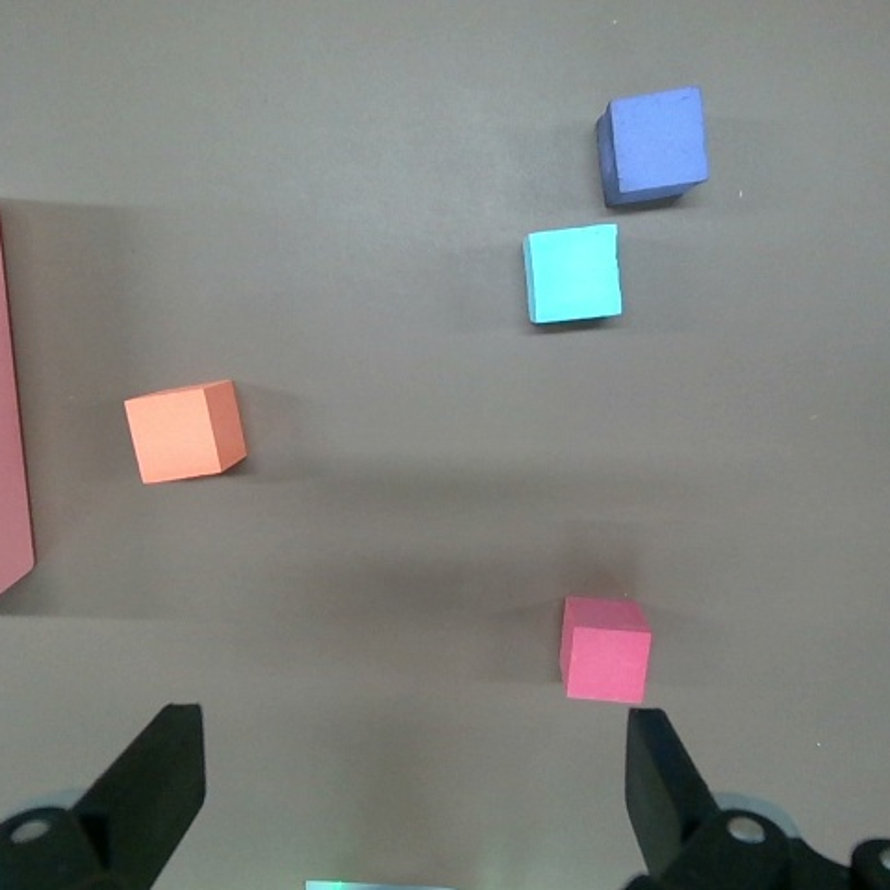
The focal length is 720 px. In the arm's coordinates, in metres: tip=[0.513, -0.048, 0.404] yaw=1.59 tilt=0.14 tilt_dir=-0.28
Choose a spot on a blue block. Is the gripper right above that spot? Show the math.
Blue block: at (653, 158)
Spot straight below the gripper: (471, 415)
Error right in the image ≈ 0.123 m
Error up in the image ≈ 0.178 m
Image right, in the arm's axes = (cos(yaw), sin(yaw)) = (cos(1.59), sin(1.59)) = (-0.019, 1.000)
Image up, in the arm's axes = (-sin(yaw), cos(yaw)) = (-1.000, -0.019)
Move = error right · image right + error up · image up = 0.123 · (-0.019, 1.000) + 0.178 · (-1.000, -0.019) = (-0.180, 0.120) m
Goal = tip + move = (0.513, -0.048) + (-0.180, 0.120) = (0.333, 0.072) m
Length of the move = √((-0.180)² + 0.120²) = 0.216 m
Lined up (within 0.02 m)? 0.216 ≥ 0.02, so no
